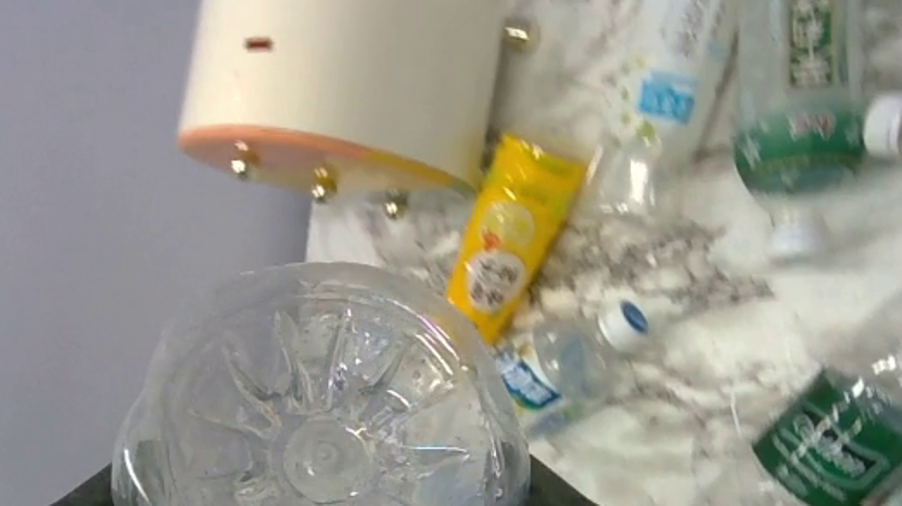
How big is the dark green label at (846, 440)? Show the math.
Actual span ≈ 6.1 cm
Edge pixels: (797, 494), (884, 401)
Span in pixels = √((884 − 797)² + (494 − 401)²) = 127 px
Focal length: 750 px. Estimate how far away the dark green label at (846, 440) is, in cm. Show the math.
Distance from the camera = focal length × actual span / span in pixels = 750 × 6.1 / 127 = 36.0 cm
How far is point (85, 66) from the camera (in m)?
0.77
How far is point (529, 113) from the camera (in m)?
0.63
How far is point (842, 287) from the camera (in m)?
0.42
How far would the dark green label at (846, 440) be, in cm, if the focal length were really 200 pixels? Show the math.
Distance from the camera = focal length × actual span / span in pixels = 200 × 6.1 / 127 = 9.6 cm
